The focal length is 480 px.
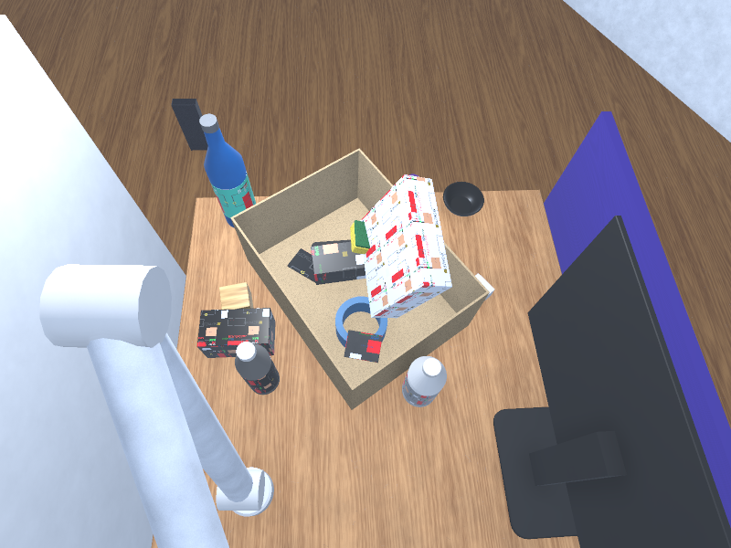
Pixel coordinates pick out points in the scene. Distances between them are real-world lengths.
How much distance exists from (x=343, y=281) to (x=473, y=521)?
52.0 centimetres

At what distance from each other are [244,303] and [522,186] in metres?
1.766

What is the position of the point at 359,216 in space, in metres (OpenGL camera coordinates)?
(-0.014, 0.135, -1.112)

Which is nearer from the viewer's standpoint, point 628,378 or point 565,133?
point 628,378

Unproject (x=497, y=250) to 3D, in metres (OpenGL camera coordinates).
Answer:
(0.300, 0.053, -1.086)

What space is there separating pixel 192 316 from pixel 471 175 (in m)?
1.710

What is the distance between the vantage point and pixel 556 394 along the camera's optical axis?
2.678ft

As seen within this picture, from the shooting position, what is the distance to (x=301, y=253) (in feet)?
3.486

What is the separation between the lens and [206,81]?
256.9 centimetres

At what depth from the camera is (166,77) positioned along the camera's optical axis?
2576 millimetres

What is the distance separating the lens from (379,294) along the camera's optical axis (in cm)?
89.5

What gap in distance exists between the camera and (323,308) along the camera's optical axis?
1.007 m

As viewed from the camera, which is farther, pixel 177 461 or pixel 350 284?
pixel 350 284

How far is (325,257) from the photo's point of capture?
3.177ft

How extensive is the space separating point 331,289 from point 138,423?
2.319ft

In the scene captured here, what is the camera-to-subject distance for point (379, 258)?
0.902 metres

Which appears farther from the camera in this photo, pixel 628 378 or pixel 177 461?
pixel 628 378

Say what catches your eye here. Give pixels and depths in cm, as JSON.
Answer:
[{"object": "box", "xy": [336, 263], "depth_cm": 96.5}, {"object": "bottle", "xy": [257, 368], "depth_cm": 79.8}, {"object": "cube", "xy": [236, 297], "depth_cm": 95.5}]
